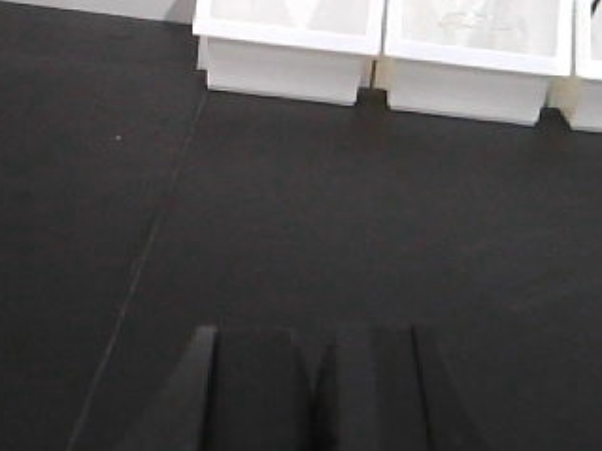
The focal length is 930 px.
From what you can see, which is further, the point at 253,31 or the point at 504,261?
the point at 253,31

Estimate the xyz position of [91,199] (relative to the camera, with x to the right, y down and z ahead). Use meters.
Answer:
(-0.129, -0.016, 0.577)

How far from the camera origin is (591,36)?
0.809 meters

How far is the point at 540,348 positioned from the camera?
0.483 metres

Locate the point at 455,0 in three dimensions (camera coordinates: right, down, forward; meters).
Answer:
(0.137, -0.199, 0.816)

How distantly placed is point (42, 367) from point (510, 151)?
0.429 meters

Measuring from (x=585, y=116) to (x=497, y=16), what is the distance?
133mm

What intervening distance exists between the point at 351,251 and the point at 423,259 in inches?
1.69

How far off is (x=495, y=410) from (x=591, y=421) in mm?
44

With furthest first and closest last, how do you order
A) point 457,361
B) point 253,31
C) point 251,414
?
1. point 253,31
2. point 457,361
3. point 251,414

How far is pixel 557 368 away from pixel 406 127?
324 millimetres

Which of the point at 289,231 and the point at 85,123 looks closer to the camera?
the point at 289,231

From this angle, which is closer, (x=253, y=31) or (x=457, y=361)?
(x=457, y=361)

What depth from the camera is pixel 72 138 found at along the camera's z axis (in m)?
0.658

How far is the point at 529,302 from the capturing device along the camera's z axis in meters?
0.522

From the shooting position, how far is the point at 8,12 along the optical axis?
0.925 meters

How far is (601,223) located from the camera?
627 millimetres

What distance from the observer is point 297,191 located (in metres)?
0.620

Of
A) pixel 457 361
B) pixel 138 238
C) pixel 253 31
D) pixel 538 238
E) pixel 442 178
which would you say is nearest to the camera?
pixel 457 361

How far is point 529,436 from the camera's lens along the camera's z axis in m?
0.420

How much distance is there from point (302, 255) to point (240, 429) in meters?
0.444

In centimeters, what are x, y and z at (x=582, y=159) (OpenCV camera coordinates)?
(22.1, -5.2, 73.3)

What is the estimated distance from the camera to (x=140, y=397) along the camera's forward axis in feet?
1.357
